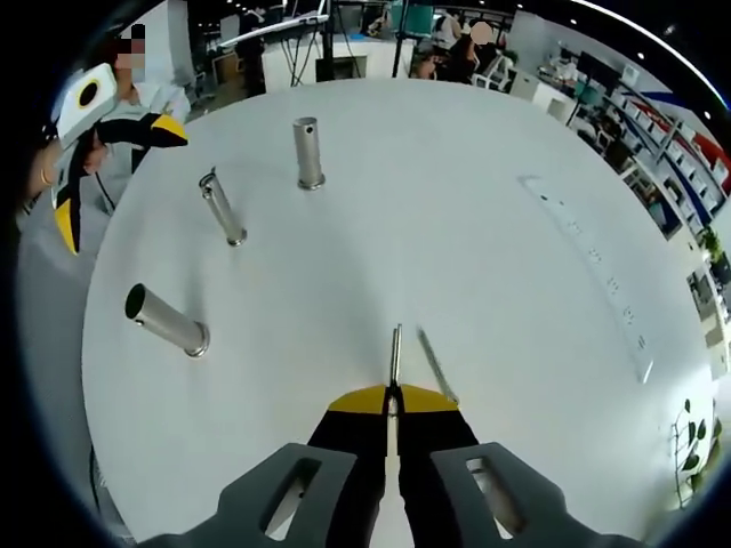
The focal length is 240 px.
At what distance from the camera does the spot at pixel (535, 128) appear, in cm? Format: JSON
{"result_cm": 39.7}
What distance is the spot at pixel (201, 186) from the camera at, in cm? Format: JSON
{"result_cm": 11.4}
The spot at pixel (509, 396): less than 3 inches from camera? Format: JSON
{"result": false}
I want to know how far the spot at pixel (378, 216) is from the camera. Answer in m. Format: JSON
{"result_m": 0.192}
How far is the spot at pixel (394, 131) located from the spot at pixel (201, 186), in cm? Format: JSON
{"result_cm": 24.7}
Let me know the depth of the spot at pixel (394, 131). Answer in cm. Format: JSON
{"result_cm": 27.5}
